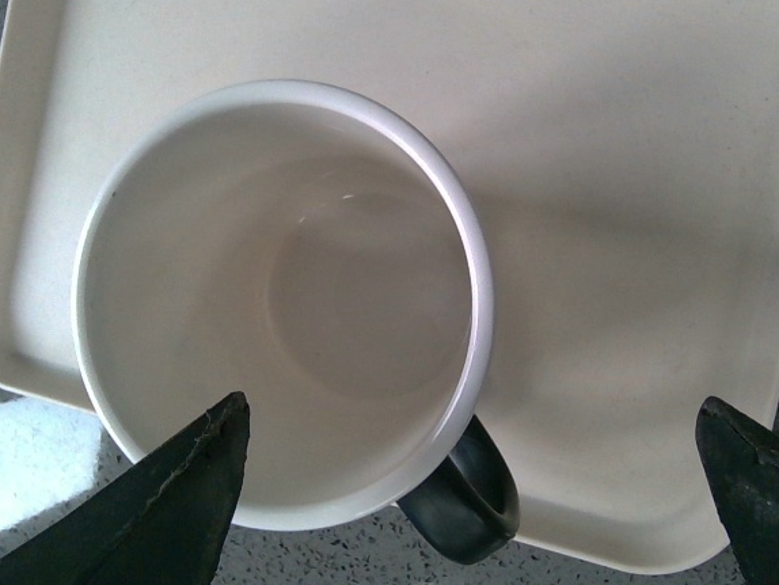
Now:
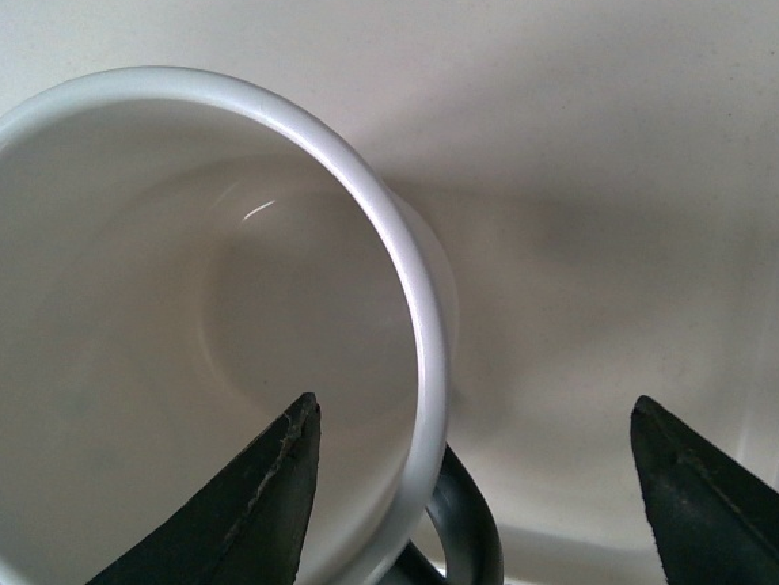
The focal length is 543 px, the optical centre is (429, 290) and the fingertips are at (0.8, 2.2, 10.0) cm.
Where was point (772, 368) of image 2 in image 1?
[757, 366]
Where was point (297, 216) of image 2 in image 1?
[357, 211]
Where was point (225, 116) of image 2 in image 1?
[337, 118]
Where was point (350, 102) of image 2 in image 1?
[409, 119]
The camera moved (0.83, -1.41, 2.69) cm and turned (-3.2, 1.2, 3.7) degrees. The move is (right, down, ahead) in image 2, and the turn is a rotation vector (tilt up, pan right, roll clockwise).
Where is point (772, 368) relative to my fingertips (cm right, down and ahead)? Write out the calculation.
Match in image 1: (757, 366)
Lens distortion: small
Corrected for the turn = (757, 366) rotated by (3.2, -1.2, -3.7) degrees = (743, 314)
Parallax in y = 314 - 368 = -54 px
Pixels from centre = 314 - 290 = 24 px
Depth = (focal length * move down - pixels from centre * move ahead) / parallax = (543 * (-1.41) - 24 * 2.69) / (-54) = (-765.63 - 64.56) / (-54) = -830.19 / (-54) = 15.4 cm
Right of the camera: about 9.9 cm
Down from the camera: about 2.3 cm
Offset = (right, down, depth) - fingertips = (9.9, 2.3, 15.4) - (0.8, 2.2, 10.0) = (9.1, 0.1, 5.4) cm
Would the fingertips close on that exact spot? no
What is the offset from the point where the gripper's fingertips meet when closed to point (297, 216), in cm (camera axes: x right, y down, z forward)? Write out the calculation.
Match in image 1: (357, 211)
Lens distortion: small
Corrected for the turn = (357, 211) rotated by (3.2, -1.2, -3.7) degrees = (339, 185)
Parallax in x = 339 - 297 = 42 px
Pixels from centre = 339 - 429 = -90 px
Depth = (focal length * move right - pixels from centre * move ahead) / parallax = (543 * 0.83 - (-90) * 2.69) / 42 = (450.69 - (-242.1)) / 42 = 692.79 / 42 = 16.5 cm
Right of the camera = (x - centre x) * depth / focal length = (297 - 429) * 16.5 / 543 = -4.0 cm
Down from the camera = (y - centre y) * depth / focal length = (216 - 290) * 16.5 / 543 = -2.2 cm
Offset = (right, down, depth) - fingertips = (-4.0, -2.2, 16.5) - (0.8, 2.2, 10.0) = (-4.8, -4.4, 6.5) cm
Would the fingertips close on that exact spot? no
